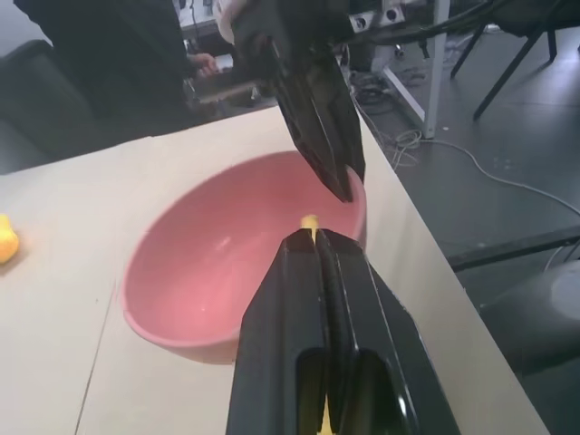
[request] From the camera, how far is the point at (423,274)?
[reply] Maybe 349 millimeters.
[request] Find the depth of the point at (64,91).
[reply] It's 895 millimeters away.
[request] Estimate the distance between the camera and the bowl at (208,263).
[reply] It's 222 millimeters away.
[request] Can you tell if the point at (266,246) is closer to the camera than the point at (515,321)?
[reply] yes
[request] How far away does the point at (416,250) sit from the point where this was shot?
[reply] The depth is 369 millimeters.
